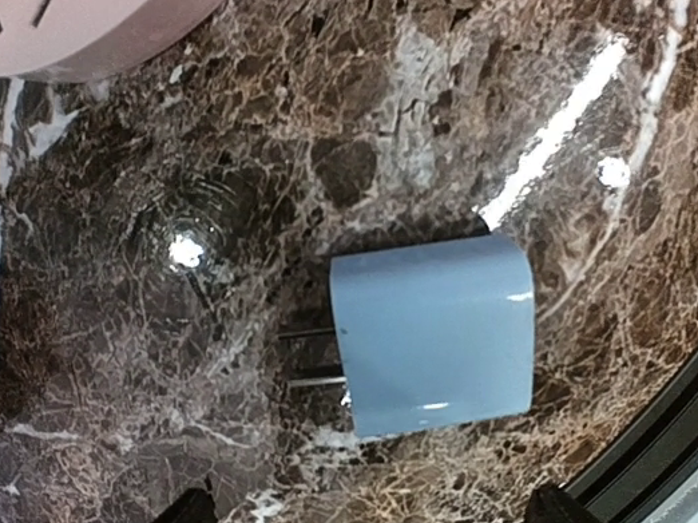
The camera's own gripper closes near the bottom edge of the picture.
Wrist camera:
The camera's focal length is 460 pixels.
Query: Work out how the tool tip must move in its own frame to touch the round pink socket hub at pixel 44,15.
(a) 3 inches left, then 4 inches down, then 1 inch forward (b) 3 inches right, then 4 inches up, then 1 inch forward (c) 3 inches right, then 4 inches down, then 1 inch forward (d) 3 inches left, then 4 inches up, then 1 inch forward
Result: (d)
